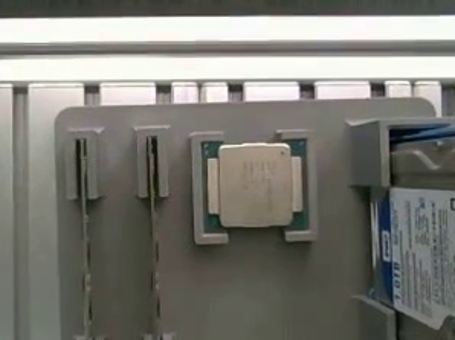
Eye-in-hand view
I need the width of the square silver processor @ (254, 173).
A) 2.5 cm B) 4.0 cm
B) 4.0 cm
